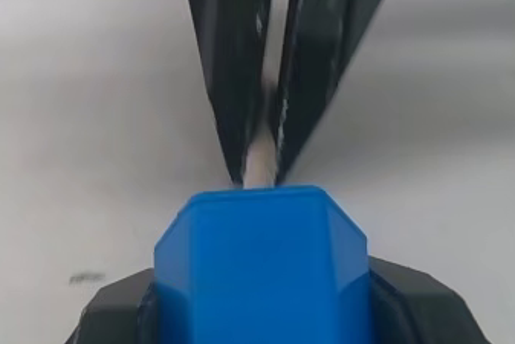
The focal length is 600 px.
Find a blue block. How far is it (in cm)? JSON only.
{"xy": [265, 326], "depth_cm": 7.3}
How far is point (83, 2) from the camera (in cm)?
14.3
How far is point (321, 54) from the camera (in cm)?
9.7
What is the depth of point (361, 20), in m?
0.096
